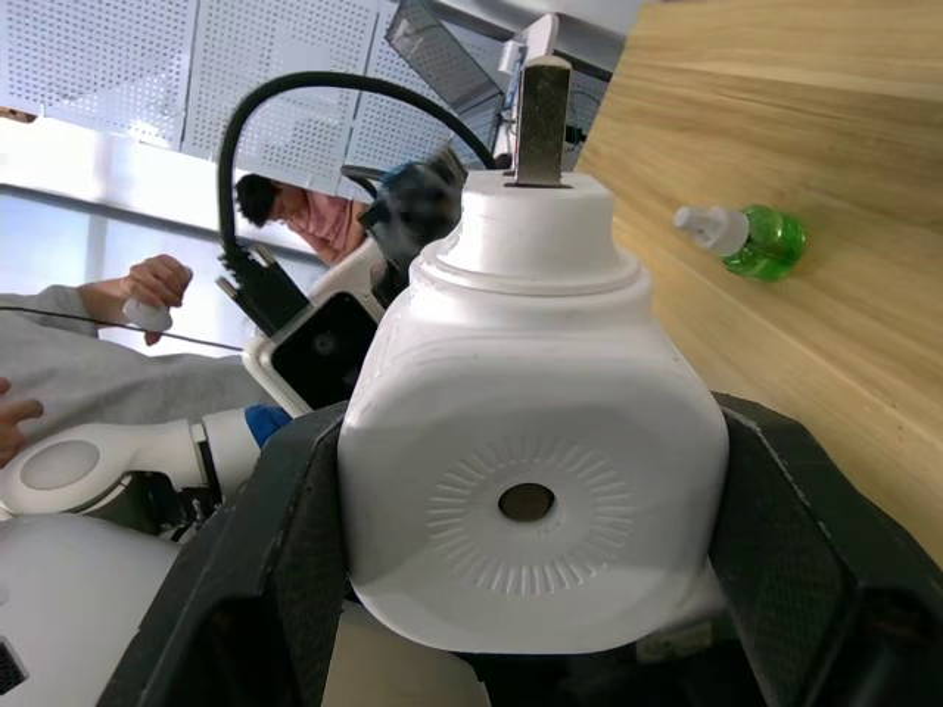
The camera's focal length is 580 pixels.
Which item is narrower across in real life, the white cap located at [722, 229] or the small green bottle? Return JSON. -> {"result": "white cap"}
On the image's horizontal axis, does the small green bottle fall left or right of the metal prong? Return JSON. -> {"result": "right"}
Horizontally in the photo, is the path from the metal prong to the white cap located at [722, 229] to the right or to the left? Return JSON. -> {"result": "right"}
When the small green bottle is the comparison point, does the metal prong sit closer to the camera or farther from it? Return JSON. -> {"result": "closer"}
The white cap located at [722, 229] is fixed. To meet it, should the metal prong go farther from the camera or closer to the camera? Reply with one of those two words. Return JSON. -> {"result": "farther"}
